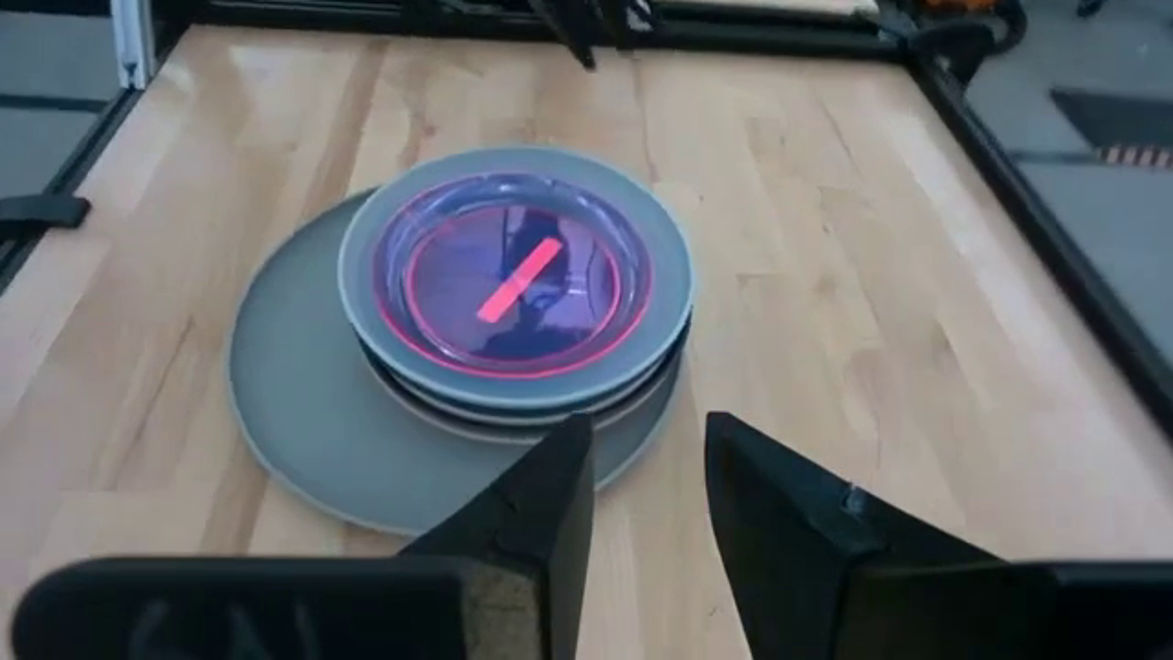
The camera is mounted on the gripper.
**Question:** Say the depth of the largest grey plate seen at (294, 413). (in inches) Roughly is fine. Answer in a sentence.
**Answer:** In this image, the depth of the largest grey plate seen at (294, 413) is roughly 12in.

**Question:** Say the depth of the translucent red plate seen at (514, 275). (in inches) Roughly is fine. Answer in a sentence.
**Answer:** In this image, the depth of the translucent red plate seen at (514, 275) is roughly 13in.

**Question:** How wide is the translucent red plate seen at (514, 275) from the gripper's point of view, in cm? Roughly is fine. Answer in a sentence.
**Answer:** The true width of the translucent red plate seen at (514, 275) is 15cm.

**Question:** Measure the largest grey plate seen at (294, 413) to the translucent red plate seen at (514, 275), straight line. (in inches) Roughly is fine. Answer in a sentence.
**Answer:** The distance from the largest grey plate seen at (294, 413) to the translucent red plate seen at (514, 275) is 5in.

